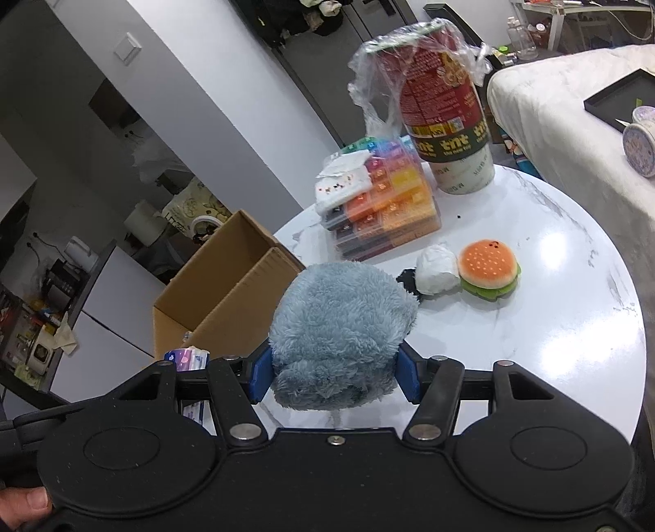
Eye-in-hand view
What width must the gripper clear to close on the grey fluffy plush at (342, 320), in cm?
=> 5
